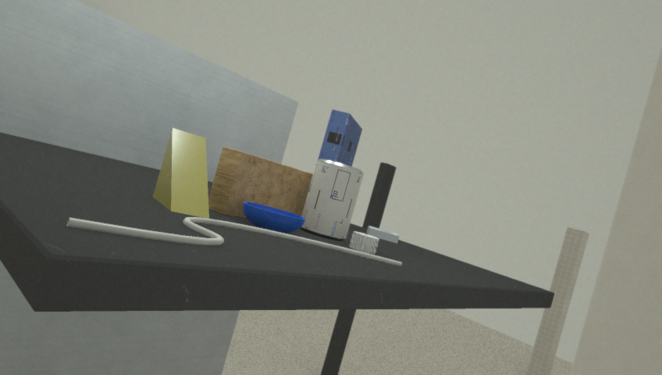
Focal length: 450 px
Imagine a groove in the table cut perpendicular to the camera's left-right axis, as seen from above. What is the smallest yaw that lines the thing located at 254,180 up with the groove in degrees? 36°
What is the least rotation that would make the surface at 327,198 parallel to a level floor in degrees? 90°
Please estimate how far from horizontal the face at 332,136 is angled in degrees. 90°
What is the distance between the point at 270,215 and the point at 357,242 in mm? 144 millimeters
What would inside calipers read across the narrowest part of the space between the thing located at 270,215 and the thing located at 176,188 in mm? 46 millimeters
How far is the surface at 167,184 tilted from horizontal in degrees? 90°
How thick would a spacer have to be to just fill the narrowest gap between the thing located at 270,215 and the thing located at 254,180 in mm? 17 millimeters
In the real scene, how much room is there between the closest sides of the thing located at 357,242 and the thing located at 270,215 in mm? 80 millimeters
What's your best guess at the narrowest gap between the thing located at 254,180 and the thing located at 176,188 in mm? 28 millimeters
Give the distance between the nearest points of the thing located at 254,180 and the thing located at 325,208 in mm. 8 millimeters
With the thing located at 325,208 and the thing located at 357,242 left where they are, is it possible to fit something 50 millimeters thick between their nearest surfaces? No
